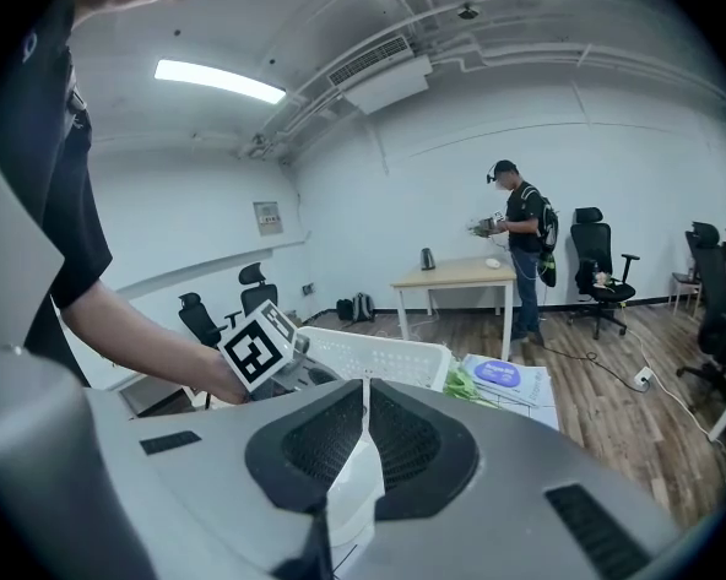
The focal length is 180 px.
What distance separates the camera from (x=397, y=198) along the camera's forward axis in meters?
2.301

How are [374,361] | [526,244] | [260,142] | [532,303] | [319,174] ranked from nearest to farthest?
[374,361] < [526,244] < [532,303] < [260,142] < [319,174]

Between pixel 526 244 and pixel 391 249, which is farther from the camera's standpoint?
pixel 391 249

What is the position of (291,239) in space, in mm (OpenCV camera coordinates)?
(-1270, -889, 3105)

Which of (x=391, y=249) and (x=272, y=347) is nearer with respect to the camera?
(x=272, y=347)

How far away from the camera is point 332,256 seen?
3155mm

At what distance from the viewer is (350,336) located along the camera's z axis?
1.171 ft

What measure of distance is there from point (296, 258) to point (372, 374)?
322.1 centimetres

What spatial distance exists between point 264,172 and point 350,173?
1.496 metres

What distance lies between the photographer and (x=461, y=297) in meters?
2.258

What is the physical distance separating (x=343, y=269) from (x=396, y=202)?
1372 mm

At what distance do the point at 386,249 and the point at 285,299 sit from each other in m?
1.889

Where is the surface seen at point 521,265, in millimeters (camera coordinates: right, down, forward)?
(1345, -208, 1277)

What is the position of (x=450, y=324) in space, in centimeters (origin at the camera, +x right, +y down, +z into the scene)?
(108.6, 42.7, 215.0)

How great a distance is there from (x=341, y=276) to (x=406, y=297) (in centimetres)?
118.6

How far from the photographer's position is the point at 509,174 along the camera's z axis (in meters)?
1.079

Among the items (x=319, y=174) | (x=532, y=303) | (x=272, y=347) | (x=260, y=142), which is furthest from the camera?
(x=319, y=174)

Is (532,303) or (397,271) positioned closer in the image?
(532,303)

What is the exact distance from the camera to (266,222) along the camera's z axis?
2.722 m

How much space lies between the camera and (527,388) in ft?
0.983

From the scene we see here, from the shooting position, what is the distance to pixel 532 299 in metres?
1.330

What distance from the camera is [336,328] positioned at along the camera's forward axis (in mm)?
2861

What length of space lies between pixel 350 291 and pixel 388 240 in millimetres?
1116
